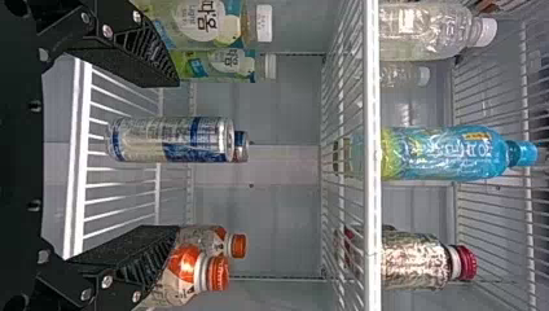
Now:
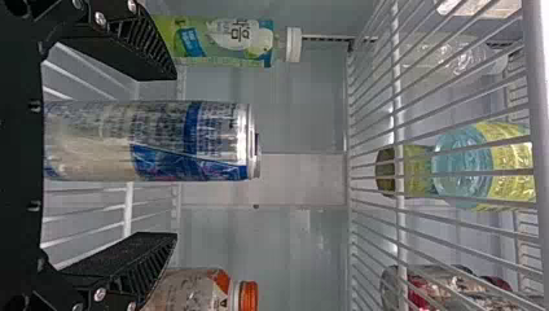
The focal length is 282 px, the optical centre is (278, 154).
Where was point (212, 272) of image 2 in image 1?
[214, 227]
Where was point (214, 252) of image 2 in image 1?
[220, 219]
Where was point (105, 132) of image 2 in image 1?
[149, 136]
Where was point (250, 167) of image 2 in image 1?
[228, 154]
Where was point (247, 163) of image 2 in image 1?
[226, 152]
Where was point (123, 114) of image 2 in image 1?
[158, 125]
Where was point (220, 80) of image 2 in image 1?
[223, 88]
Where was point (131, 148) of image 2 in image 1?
[162, 144]
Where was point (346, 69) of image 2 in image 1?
[321, 77]
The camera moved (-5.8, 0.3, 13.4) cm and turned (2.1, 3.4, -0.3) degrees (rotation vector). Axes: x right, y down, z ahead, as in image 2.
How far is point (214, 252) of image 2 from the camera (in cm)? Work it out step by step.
Match in image 1: (220, 219)
Lens distortion: small
Corrected for the turn = (220, 219) rotated by (-2.1, -3.4, 0.3) degrees = (201, 231)
Parallax in y = 231 - 252 = -21 px
Pixels from centre = 231 - 154 = 77 px
Depth = (focal length * move down - pixels from centre * move ahead) / parallax = (282 * 0.3 - 77 * 13.4) / (-21) = (84.6 - 1031.8) / (-21) = -947.2 / (-21) = 45.1 cm
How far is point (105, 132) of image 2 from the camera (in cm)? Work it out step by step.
Match in image 1: (149, 136)
Lens distortion: small
Corrected for the turn = (149, 136) rotated by (-2.1, -3.4, 0.3) degrees = (128, 145)
Parallax in x = 128 - 105 = 23 px
Pixels from centre = 128 - 278 = -150 px
Depth = (focal length * move right - pixels from centre * move ahead) / parallax = (282 * (-5.8) - (-150) * 13.4) / 23 = (-1635.6 - (-2010)) / 23 = 374.4 / 23 = 16.3 cm
